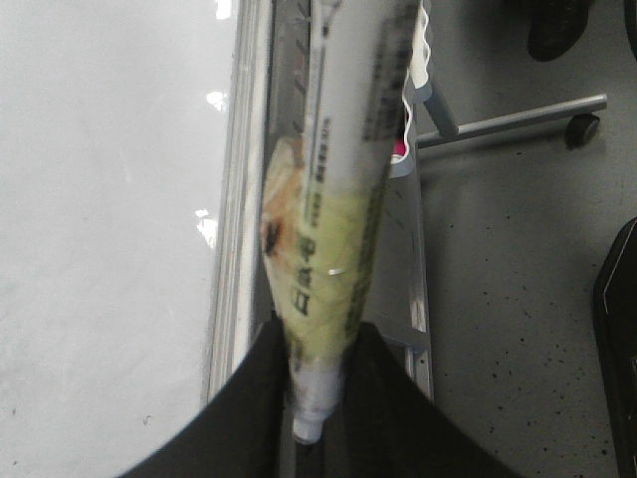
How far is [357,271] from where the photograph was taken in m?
0.09

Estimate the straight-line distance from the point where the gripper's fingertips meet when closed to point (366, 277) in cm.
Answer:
3.5

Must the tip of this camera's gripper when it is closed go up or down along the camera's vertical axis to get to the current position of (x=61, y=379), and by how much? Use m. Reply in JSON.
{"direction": "down", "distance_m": 0.026}

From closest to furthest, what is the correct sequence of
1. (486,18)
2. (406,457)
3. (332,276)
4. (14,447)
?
(406,457), (332,276), (14,447), (486,18)

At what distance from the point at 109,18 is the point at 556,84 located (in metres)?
1.03

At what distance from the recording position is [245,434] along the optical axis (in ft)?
0.23

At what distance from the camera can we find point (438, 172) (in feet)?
3.58

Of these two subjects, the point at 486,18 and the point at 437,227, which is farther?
the point at 486,18

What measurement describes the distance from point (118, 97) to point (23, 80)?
0.123ft

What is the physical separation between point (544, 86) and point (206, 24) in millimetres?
982

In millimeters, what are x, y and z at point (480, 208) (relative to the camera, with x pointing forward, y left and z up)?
(1022, -334, 22)

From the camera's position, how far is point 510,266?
3.138 feet

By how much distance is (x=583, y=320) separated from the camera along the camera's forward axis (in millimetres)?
871

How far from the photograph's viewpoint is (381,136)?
0.237ft

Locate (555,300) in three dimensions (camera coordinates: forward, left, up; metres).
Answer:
(0.900, -0.430, -0.147)

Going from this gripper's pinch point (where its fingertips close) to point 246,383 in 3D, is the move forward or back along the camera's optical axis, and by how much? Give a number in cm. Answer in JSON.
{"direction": "back", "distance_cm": 3.2}

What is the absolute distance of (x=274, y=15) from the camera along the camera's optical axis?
279 mm

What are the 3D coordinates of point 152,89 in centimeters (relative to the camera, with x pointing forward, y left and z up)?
(23.1, 7.8, 6.1)

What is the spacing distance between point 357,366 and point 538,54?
3.824 ft

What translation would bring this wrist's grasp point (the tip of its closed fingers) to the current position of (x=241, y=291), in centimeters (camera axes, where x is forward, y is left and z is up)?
(9.8, 3.4, 0.1)

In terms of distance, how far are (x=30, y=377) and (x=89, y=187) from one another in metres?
0.08

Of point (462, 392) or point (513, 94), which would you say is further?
point (513, 94)

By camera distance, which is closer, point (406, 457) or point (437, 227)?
point (406, 457)

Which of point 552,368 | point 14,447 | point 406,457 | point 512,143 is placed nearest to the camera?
point 406,457

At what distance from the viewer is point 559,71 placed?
1.05 metres

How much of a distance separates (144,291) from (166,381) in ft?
0.12

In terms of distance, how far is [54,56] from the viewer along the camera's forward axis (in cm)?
21.8
